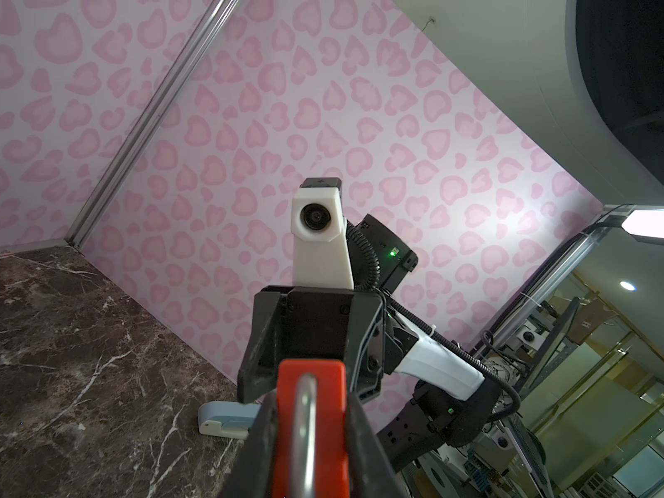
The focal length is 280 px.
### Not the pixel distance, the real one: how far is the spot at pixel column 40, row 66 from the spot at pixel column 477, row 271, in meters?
My estimate is 0.982 meters.

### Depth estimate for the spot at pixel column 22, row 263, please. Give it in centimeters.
Roughly 51.1 centimeters from the viewpoint.

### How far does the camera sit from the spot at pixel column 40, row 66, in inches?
Its depth is about 15.7 inches.

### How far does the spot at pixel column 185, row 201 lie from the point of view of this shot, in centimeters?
Depth: 71.2 centimeters.

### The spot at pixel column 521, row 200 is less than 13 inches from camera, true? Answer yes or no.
No.

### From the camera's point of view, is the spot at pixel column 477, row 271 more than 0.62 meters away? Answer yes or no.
Yes.

